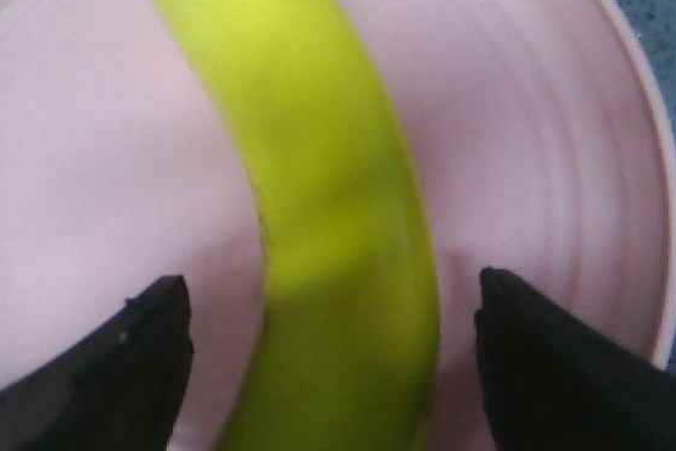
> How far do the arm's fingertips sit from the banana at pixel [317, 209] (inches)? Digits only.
1.4
